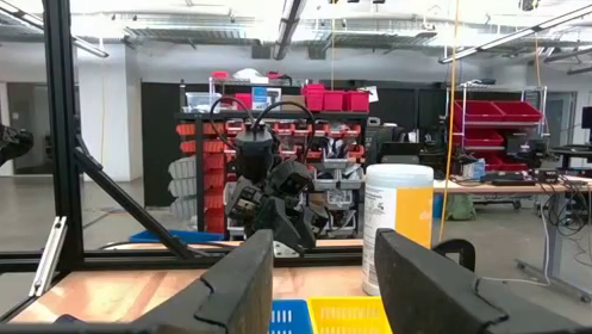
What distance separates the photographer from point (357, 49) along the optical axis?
543.1cm

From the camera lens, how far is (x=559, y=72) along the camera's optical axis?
540.6cm

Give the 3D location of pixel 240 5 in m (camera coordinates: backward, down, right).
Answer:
(-4.527, -1.876, -0.655)

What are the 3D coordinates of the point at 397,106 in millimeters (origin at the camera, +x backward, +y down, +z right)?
(-4805, -736, 1240)

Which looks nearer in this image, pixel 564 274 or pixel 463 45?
pixel 564 274

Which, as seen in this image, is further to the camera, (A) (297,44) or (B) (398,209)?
(A) (297,44)

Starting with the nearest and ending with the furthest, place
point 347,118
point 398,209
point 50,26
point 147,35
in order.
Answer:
point 398,209 → point 50,26 → point 347,118 → point 147,35

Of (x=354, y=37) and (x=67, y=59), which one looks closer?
(x=67, y=59)

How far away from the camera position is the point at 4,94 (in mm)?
5079

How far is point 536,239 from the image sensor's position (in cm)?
381.4

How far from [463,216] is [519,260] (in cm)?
125.9

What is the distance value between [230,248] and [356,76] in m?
4.932

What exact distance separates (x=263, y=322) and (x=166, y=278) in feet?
2.183

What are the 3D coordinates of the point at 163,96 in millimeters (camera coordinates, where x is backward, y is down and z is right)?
(-4165, -765, -1433)

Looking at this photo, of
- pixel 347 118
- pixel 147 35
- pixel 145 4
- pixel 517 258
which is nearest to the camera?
pixel 347 118

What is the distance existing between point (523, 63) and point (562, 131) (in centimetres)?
107.8

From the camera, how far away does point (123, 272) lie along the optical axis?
0.718 m

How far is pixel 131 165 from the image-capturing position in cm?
524.0

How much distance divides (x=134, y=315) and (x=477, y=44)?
220.59 inches

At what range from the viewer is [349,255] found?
2.572ft

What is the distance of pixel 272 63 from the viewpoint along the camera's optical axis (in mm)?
5484

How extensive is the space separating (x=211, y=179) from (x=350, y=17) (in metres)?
2.937

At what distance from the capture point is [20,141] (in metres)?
0.880
